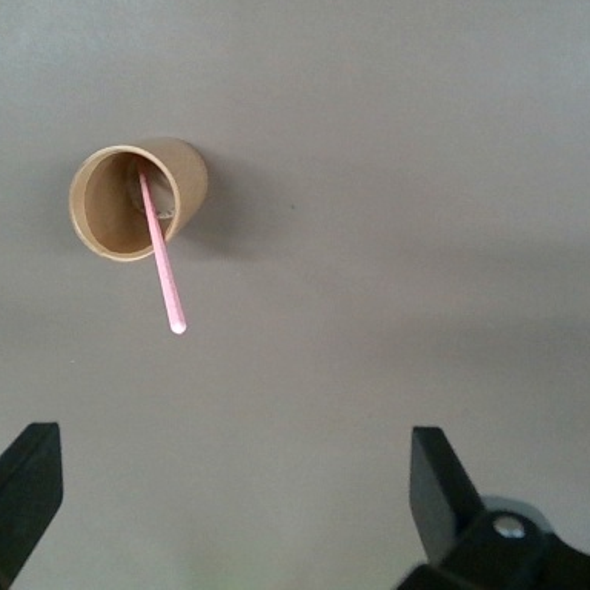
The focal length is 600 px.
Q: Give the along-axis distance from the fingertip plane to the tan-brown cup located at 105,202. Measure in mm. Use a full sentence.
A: In the gripper's forward direction, the gap from the tips to the tan-brown cup located at 105,202 measures 309 millimetres.
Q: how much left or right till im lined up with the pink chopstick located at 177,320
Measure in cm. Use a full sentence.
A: For the fingers to line up with the pink chopstick located at 177,320, the hand should shift 5 centimetres to the left.
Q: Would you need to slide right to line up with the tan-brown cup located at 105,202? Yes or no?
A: no
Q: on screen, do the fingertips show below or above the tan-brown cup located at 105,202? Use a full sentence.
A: In the picture, the fingertips are below the tan-brown cup located at 105,202.
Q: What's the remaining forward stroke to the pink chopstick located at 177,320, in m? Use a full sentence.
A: Along the gripper's pointing direction, the pink chopstick located at 177,320 lies ahead of the fingertips by 0.21 metres.
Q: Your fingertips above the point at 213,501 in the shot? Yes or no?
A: Yes.
